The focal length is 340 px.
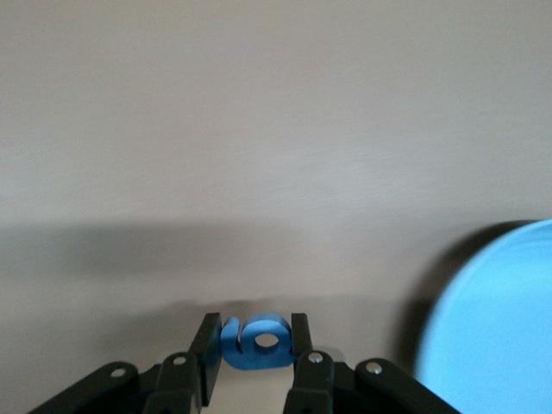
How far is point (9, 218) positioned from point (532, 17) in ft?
1.167

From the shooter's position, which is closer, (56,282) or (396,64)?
(56,282)

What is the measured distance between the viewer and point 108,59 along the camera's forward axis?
0.198 m

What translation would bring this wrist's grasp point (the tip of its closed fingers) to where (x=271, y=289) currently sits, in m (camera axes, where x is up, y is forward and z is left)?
(0.010, 0.039, -0.007)

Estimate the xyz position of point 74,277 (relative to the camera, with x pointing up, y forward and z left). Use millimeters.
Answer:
(-40, 193, 118)

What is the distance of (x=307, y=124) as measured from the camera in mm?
208

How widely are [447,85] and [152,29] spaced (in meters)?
0.191

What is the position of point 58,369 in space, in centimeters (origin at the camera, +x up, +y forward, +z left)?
(-9.3, 19.1, 12.7)

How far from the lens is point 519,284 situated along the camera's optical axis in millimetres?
210

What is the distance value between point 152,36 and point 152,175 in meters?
0.085

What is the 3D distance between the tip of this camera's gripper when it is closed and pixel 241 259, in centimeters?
4.9

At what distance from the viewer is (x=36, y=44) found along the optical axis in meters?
0.195

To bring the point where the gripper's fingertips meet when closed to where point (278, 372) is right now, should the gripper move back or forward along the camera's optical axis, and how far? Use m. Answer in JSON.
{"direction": "forward", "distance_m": 0.038}

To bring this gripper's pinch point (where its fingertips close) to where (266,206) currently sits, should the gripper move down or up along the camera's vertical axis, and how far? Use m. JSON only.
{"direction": "up", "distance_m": 0.061}

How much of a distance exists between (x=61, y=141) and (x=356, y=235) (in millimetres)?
186

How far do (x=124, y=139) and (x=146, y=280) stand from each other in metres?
0.085

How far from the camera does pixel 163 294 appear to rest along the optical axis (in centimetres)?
19.7

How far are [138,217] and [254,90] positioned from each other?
105mm

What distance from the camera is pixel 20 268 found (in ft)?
0.624

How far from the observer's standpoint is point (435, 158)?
215 mm

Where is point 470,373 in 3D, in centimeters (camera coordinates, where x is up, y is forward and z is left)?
(-10.3, 20.7, -12.1)

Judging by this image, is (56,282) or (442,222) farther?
(442,222)

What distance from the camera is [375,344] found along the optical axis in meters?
0.208

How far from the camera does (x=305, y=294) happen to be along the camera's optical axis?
205 millimetres

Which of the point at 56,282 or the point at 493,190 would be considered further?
the point at 493,190
